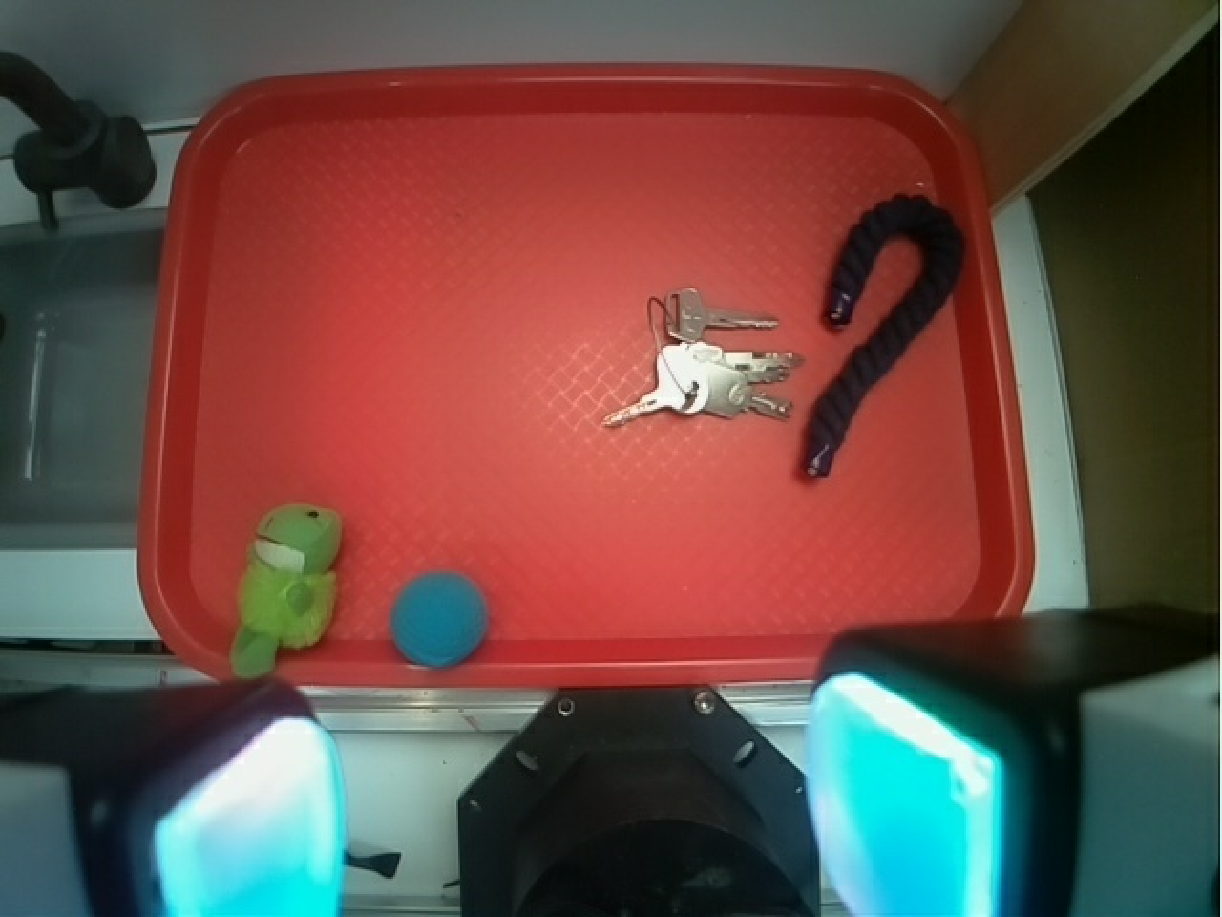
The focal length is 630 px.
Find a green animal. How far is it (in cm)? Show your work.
Pixel: (289, 585)
Opposite edges: (280, 649), (299, 505)
Apparent size = √((299 − 280)² + (649 − 505)²) = 145 px
Physical size ≈ 6.2 cm
Distance from the camera = focal length × physical size / apparent size = 630 × 6.2 / 145 = 26.9 cm
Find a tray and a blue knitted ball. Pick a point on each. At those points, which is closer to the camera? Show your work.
Tray: pixel (419, 285), depth ≈ 32.1 cm
Blue knitted ball: pixel (438, 619), depth ≈ 27.1 cm
Comparison: 27.1 < 32.1
Closer to the camera: blue knitted ball
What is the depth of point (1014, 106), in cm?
28.3
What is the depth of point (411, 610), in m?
0.271
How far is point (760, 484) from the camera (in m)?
0.307
